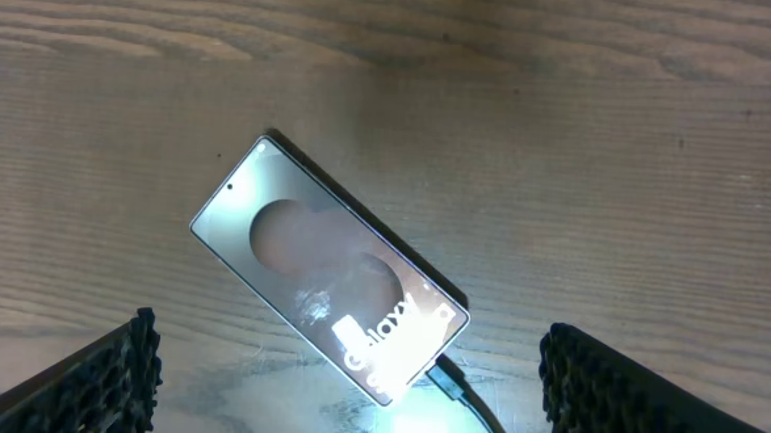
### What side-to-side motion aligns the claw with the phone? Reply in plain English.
The arm's lateral step to align the jaws with the phone is 2.1 centimetres to the left.

